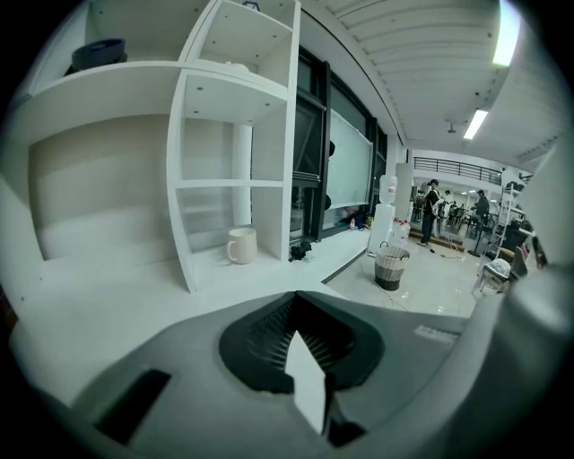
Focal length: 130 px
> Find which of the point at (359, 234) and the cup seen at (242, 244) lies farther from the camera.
point at (359, 234)
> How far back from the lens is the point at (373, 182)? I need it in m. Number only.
2.39
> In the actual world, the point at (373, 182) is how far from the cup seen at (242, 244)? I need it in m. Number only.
2.87
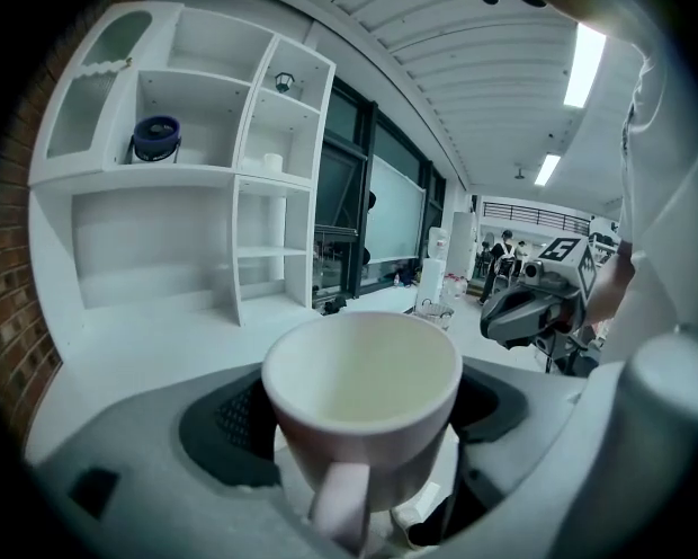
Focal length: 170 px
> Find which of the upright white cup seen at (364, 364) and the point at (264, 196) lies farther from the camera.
point at (264, 196)
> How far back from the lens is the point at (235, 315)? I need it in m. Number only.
0.60
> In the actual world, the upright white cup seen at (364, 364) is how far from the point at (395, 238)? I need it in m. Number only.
2.46
